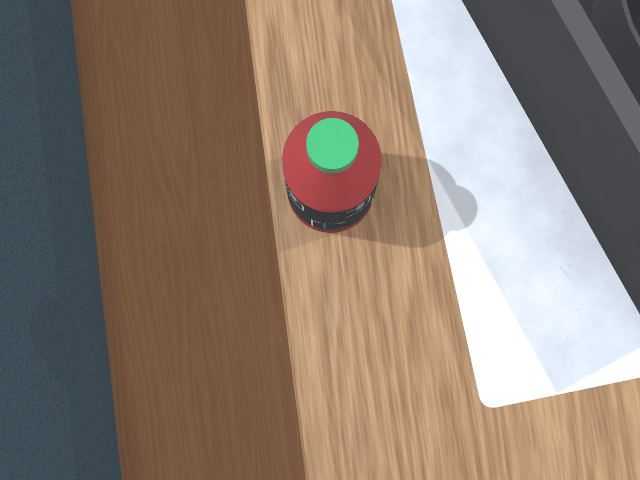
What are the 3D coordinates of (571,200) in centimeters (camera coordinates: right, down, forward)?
(17.5, -2.7, 84.9)

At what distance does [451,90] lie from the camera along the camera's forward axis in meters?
0.86

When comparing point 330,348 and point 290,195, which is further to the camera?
point 330,348

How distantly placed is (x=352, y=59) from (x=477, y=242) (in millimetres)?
156

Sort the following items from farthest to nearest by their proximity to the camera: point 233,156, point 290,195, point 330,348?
point 233,156
point 330,348
point 290,195

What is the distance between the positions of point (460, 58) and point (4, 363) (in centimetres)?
47.3

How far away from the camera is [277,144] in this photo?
856 mm

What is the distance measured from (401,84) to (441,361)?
196mm

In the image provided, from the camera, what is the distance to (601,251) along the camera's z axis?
0.84 meters

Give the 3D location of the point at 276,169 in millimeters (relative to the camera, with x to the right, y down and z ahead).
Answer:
(-30, -49, 853)

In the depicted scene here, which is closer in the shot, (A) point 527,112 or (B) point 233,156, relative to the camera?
(A) point 527,112

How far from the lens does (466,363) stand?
0.83 m

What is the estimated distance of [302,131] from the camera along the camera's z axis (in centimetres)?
73.7

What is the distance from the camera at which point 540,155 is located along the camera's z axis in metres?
0.85

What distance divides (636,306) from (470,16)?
9.21 inches

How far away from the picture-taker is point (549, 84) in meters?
0.77

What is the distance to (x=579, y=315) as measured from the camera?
33.01 inches

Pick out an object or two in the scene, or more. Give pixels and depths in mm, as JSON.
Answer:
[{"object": "bottle", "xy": [331, 170], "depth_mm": 704}]
